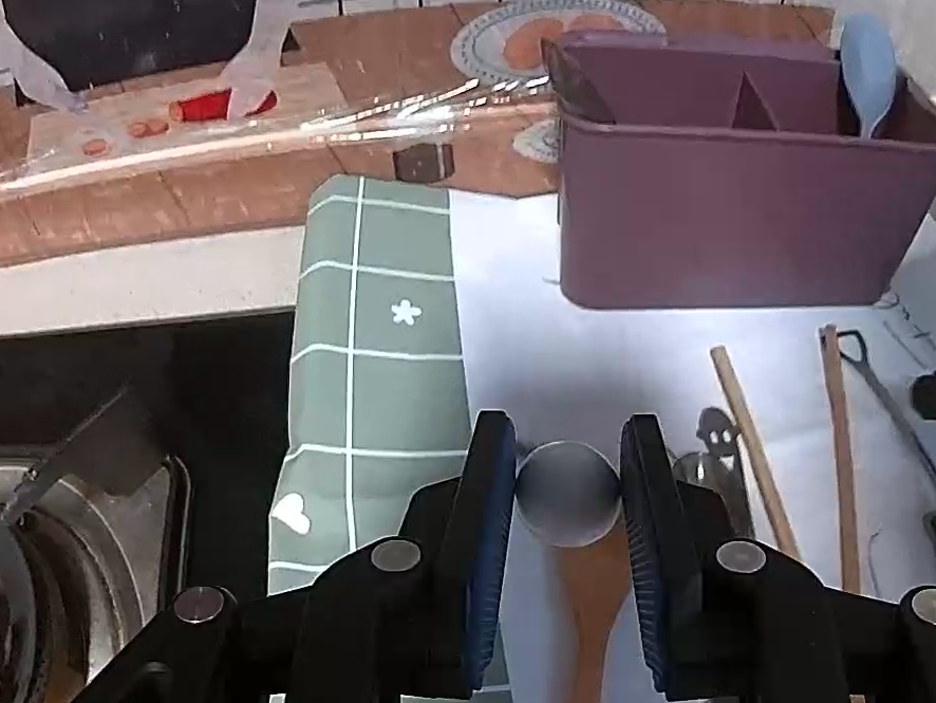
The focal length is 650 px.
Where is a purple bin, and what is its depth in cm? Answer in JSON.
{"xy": [716, 168], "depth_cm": 25.9}
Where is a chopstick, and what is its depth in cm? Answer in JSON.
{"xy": [722, 358], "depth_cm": 29.4}
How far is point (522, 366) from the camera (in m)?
0.285
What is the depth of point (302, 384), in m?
0.249
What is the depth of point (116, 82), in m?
0.285
